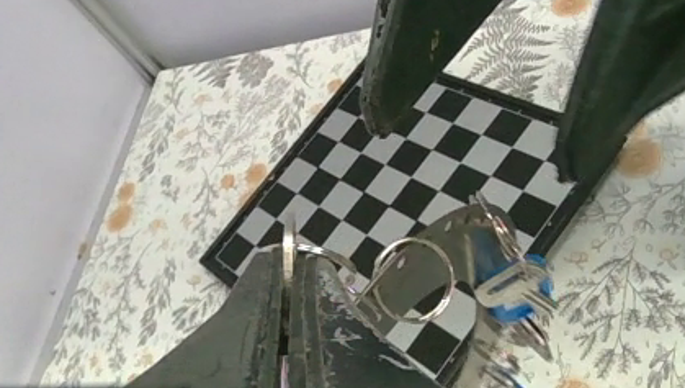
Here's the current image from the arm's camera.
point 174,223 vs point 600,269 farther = Point 174,223.
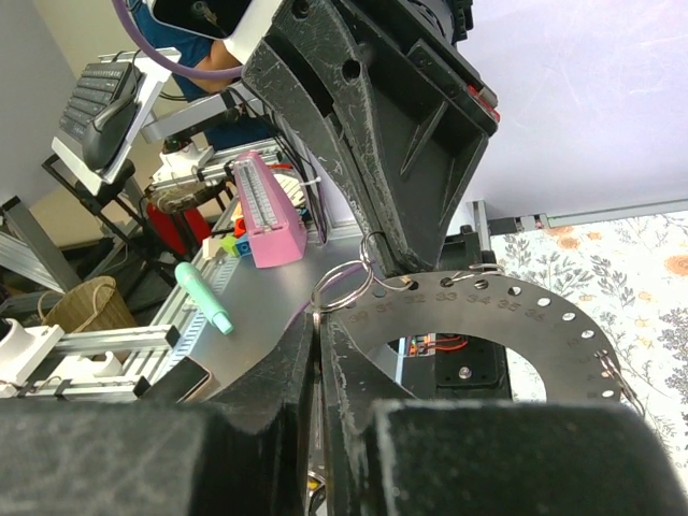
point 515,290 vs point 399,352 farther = Point 399,352.
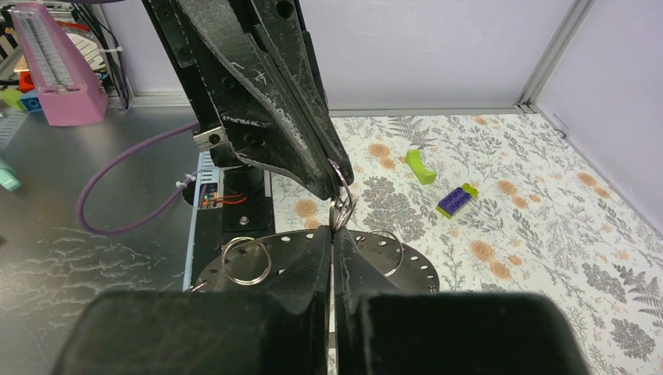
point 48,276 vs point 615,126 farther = Point 615,126.
